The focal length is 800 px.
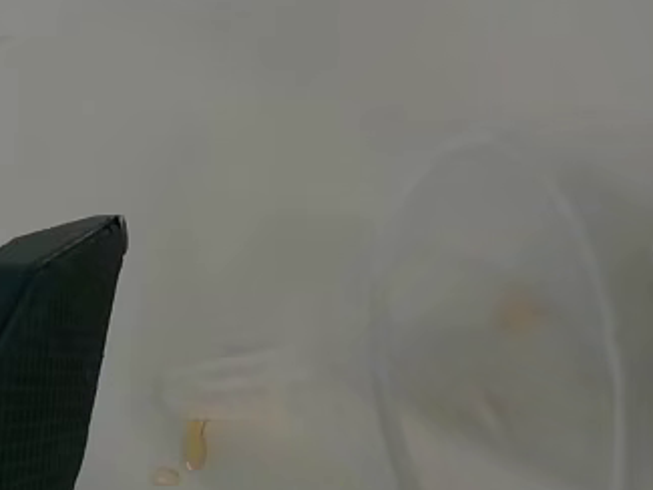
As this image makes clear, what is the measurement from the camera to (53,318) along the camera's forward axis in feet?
0.25

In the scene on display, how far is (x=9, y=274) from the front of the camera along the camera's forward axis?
0.07 metres

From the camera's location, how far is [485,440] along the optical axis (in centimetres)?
11.8

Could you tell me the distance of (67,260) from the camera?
80 mm

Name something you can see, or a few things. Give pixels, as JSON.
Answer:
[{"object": "clear plastic funnel", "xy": [501, 398]}]

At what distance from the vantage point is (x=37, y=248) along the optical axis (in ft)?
0.27

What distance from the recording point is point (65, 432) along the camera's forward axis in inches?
3.14

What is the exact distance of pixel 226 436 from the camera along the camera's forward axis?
142 mm

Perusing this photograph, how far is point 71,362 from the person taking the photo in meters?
0.08
